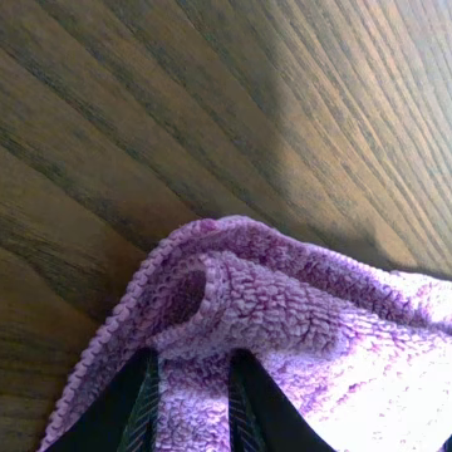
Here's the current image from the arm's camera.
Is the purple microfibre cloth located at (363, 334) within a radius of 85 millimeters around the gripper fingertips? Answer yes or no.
Yes.

